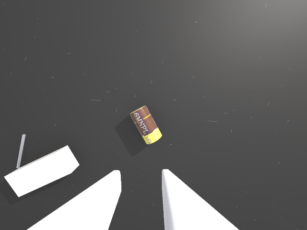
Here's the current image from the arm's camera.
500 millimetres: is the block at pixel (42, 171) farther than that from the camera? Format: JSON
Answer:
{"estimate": false}
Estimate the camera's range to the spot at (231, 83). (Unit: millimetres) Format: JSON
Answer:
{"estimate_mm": 220}
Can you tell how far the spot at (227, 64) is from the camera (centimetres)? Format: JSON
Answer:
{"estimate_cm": 21.5}
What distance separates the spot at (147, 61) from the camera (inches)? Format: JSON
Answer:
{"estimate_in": 8.5}
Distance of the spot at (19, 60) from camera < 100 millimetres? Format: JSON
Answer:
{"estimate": false}
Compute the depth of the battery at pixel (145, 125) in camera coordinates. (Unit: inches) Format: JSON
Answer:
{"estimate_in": 8.1}
